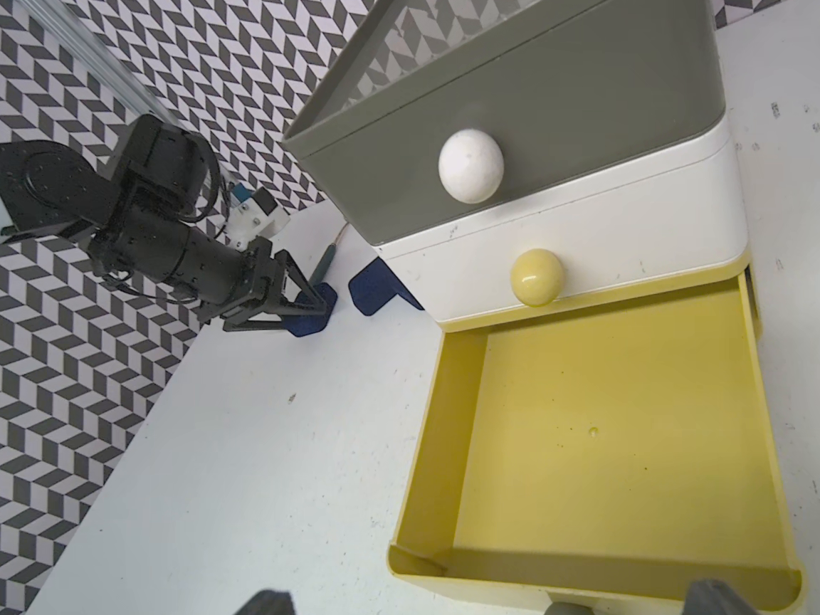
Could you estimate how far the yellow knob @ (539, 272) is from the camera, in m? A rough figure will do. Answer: Looks like 0.25 m.
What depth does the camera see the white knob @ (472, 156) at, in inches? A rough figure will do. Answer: Roughly 8 in from the viewpoint.
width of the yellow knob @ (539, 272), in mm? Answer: Around 28 mm, I'd say.
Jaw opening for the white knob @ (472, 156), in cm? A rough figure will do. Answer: My estimate is 3 cm.
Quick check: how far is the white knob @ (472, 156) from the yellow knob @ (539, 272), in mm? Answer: Roughly 71 mm in a straight line.
